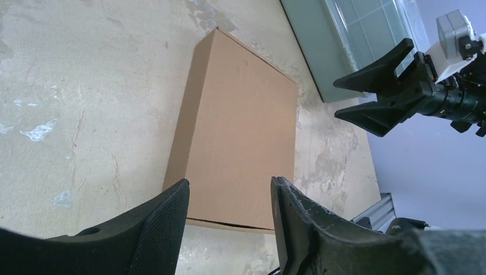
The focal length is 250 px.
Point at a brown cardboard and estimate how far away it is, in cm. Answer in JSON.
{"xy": [233, 144], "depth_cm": 31.9}
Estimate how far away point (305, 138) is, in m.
0.54
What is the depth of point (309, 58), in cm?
58.6
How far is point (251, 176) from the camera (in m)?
0.33
